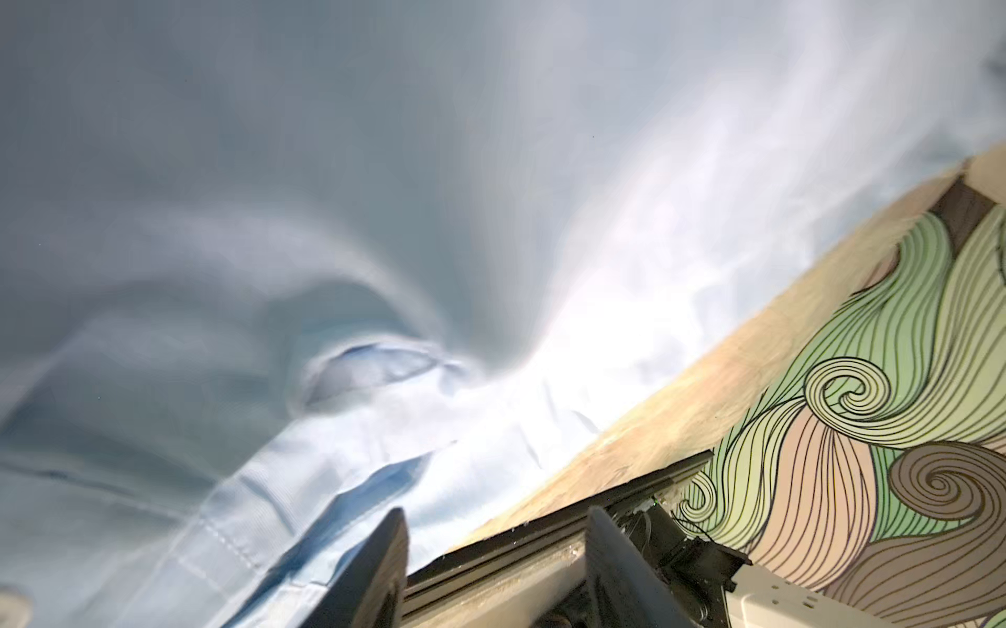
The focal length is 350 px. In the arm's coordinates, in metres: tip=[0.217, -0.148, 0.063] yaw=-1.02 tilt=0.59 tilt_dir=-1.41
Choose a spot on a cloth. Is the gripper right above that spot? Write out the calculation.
Cloth: pixel (232, 247)
Going straight down, the gripper lands at: (414, 385)
Error right in the picture: about -0.033 m
Error up in the picture: about 0.063 m
Picture right, in the arm's axes = (cos(yaw), sin(yaw)) = (cos(-1.02), sin(-1.02)) = (0.523, -0.852)
Picture up, in the arm's axes = (-sin(yaw), cos(yaw)) = (0.852, 0.523)
Move = error right * picture right + error up * picture up = -0.033 * (0.523, -0.852) + 0.063 * (0.852, 0.523) = (0.036, 0.061) m
New position = tip + move = (0.217, -0.148) + (0.036, 0.061) = (0.253, -0.087) m
Length of the move = sqrt(0.036^2 + 0.061^2) = 0.071 m
Lined up (within 0.02 m)? 0.071 >= 0.02, so no
